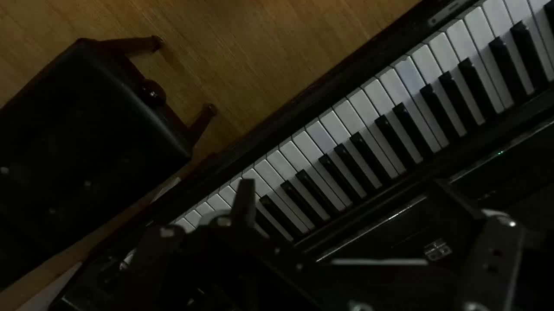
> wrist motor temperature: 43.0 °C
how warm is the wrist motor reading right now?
43.0 °C
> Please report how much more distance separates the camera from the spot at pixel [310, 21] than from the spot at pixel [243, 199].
92.9 centimetres.
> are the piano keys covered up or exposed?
the keys are exposed, with nothing covering most of them.
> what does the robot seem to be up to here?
maybe getting ready to press piano keys
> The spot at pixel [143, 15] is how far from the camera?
106.4 centimetres.
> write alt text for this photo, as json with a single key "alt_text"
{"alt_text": "dim view from above of black and white piano keys beside a dark padded bench on a wooden floor"}
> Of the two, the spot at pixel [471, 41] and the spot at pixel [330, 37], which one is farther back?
The spot at pixel [330, 37].
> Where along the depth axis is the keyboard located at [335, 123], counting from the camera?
43.6 centimetres.
